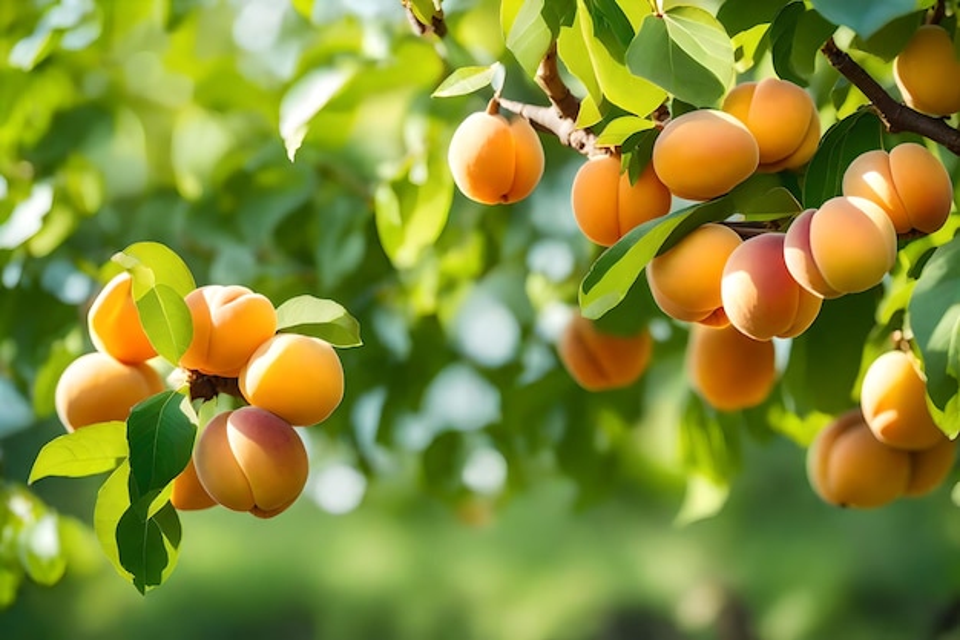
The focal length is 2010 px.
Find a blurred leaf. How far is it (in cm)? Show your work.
Location: (684, 54)
Edge pixels: (640, 31), (732, 80)
Span in pixels = √((732 − 640)² + (80 − 31)²) = 104 px
True span ≈ 4.5 cm
Depth = focal length × true span ÷ span in pixels = 2010 × 4.5 ÷ 104 = 87.0 cm
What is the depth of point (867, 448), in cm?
116.8
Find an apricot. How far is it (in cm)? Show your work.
Location: (904, 186)
Edge pixels: (850, 163), (951, 206)
Span in pixels = √((951 − 850)² + (206 − 163)²) = 110 px
True span ≈ 4.9 cm
Depth = focal length × true span ÷ span in pixels = 2010 × 4.9 ÷ 110 = 89.5 cm
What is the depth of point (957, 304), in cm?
87.4
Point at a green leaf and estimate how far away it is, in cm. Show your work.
Location: (158, 441)
Edge pixels: (146, 494), (169, 392)
Span in pixels = √((169 − 146)² + (494 − 392)²) = 105 px
True span ≈ 4.5 cm
Depth = focal length × true span ÷ span in pixels = 2010 × 4.5 ÷ 105 = 86.1 cm
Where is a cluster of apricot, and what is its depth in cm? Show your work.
Location: (215, 352)
Edge pixels: (89, 333), (316, 422)
Span in pixels = √((316 − 89)² + (422 − 333)²) = 244 px
True span ≈ 10.9 cm
Depth = focal length × true span ÷ span in pixels = 2010 × 10.9 ÷ 244 = 89.8 cm
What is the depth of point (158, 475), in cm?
86.2
